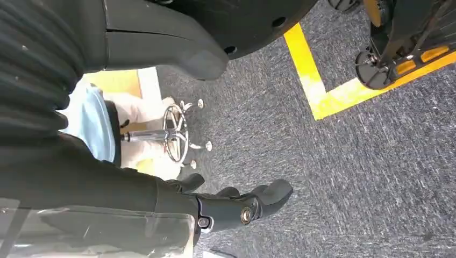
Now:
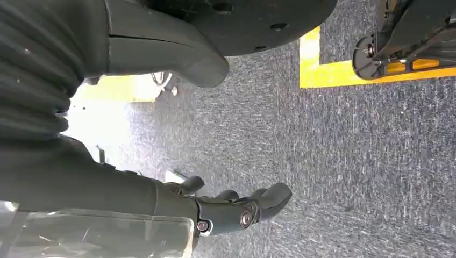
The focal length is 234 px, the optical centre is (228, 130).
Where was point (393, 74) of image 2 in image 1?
[405, 74]
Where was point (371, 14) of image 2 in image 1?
[358, 32]
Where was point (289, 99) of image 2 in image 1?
[308, 135]
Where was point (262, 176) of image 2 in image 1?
[308, 227]
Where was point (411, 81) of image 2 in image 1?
[428, 75]
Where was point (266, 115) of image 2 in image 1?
[291, 159]
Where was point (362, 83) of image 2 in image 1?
[377, 93]
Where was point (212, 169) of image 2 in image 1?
[251, 235]
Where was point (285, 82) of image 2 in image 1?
[299, 120]
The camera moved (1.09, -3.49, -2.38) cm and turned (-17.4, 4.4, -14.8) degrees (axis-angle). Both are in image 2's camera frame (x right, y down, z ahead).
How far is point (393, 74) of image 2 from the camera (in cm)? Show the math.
Match in image 1: (405, 74)
Lens distortion: small
With the camera's turn undone = (405, 74) rotated by (17.4, -4.4, 14.8) degrees = (411, 47)
Disparity in y = 47 - 74 = -27 px
Pixels from centre = 47 - 130 = -83 px
Depth = (focal length · move down - pixels from centre · move ahead) / disparity = (234 · (-3.49) - (-83) · (-2.38)) / (-27) = (-816.66 - 197.54) / (-27) = -1014.2 / (-27) = 37.6 cm
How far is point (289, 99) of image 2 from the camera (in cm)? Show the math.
Match in image 1: (308, 135)
Lens distortion: small
With the camera's turn undone = (308, 135) rotated by (17.4, -4.4, 14.8) degrees = (296, 82)
Disparity in y = 82 - 99 = -17 px
Pixels from centre = 82 - 130 = -48 px
Depth = (focal length · move down - pixels from centre · move ahead) / disparity = (234 · (-3.49) - (-48) · (-2.38)) / (-17) = (-816.66 - 114.24) / (-17) = -930.9 / (-17) = 54.8 cm
